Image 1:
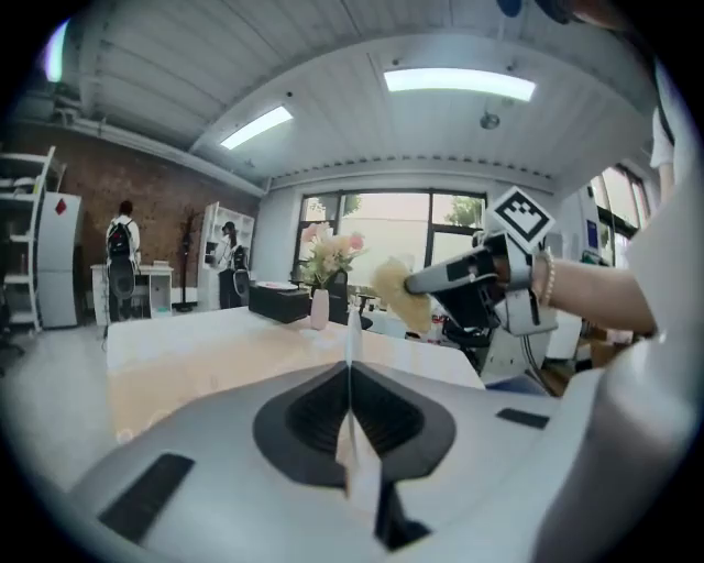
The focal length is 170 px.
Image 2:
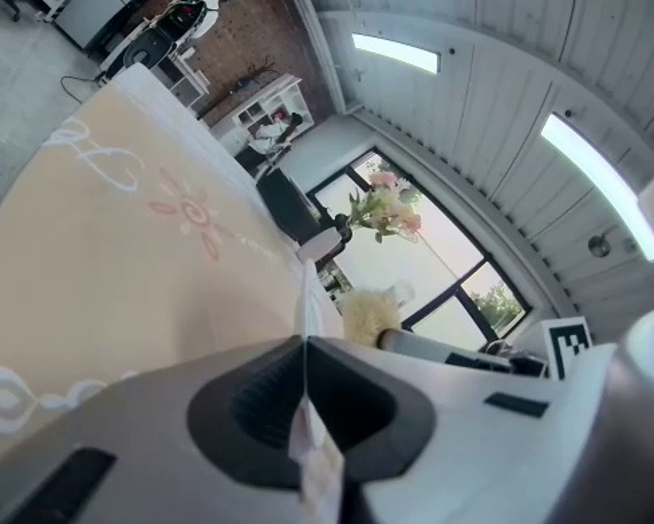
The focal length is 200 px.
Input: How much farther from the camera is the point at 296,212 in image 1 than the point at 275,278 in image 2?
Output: 2.82m
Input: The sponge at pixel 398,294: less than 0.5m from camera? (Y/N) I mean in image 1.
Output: Y
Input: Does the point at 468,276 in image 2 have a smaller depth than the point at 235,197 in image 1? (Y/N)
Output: Y
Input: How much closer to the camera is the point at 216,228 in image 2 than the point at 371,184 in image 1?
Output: 2.33m
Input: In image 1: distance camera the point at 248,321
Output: 0.47m
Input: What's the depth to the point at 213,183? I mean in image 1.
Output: 2.27m
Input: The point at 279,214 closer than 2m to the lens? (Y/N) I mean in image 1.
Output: N
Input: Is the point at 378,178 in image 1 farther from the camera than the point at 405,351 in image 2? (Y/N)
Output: Y
